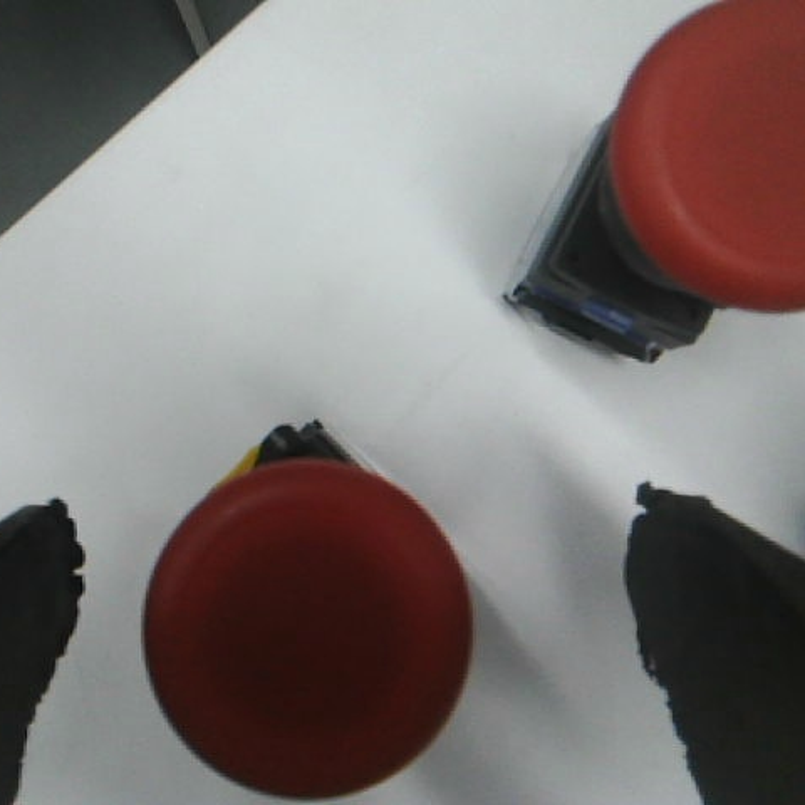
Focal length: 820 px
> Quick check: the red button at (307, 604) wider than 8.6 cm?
no
